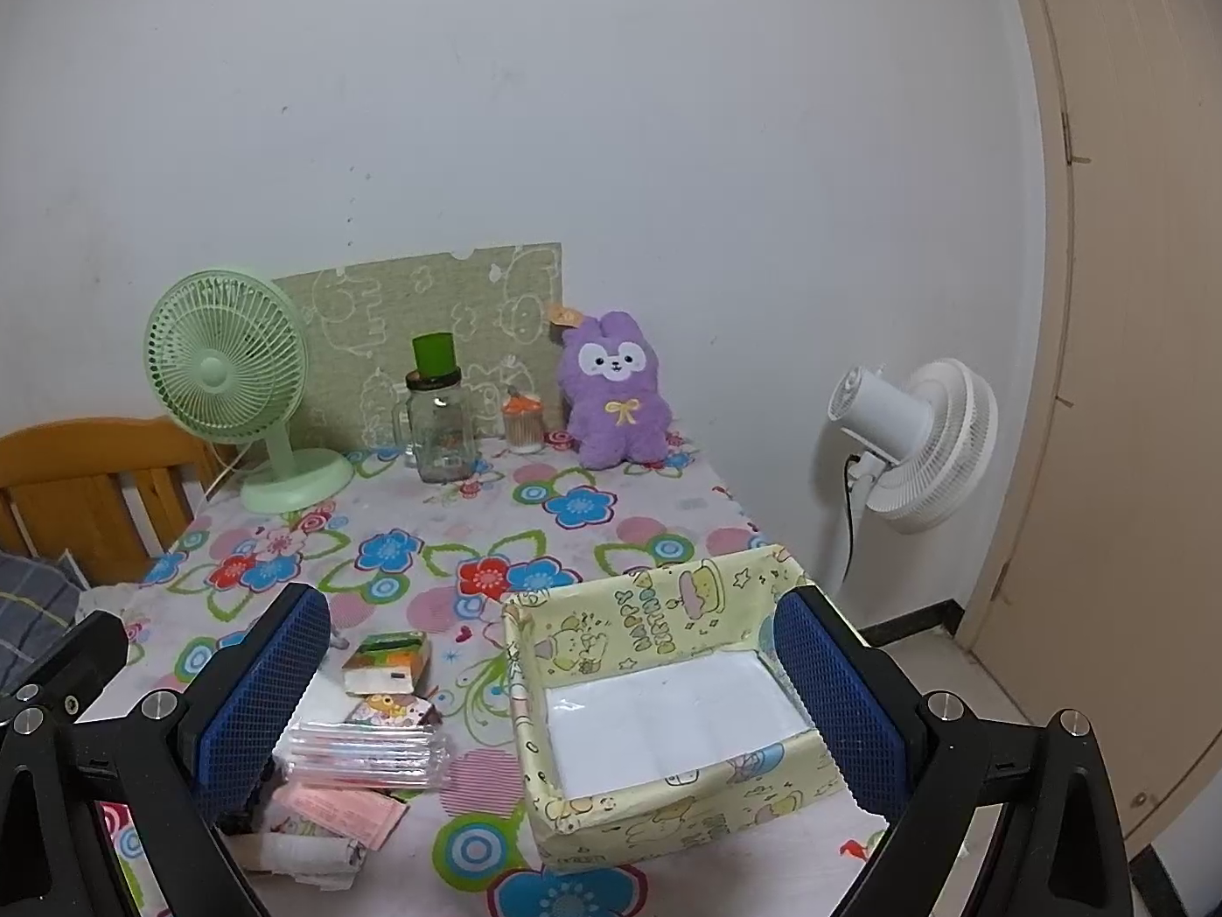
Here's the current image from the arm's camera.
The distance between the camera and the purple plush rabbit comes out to 69 cm.
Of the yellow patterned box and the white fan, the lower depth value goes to the yellow patterned box.
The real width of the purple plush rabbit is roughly 13 cm.
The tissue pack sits 34 cm from the camera.
